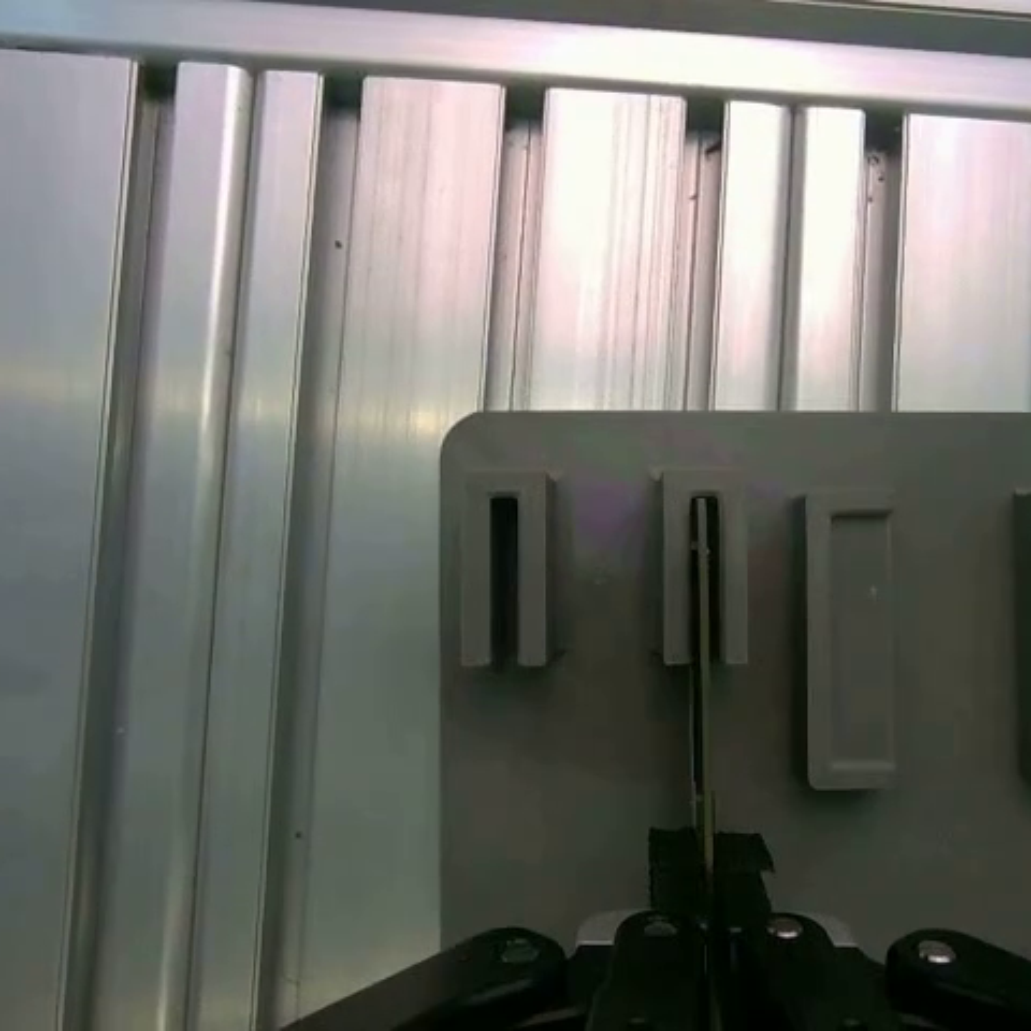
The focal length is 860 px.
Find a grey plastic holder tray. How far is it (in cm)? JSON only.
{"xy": [991, 731], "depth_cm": 17.6}
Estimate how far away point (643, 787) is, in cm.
17.4
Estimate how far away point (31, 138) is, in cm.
18.2
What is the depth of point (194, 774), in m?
0.18
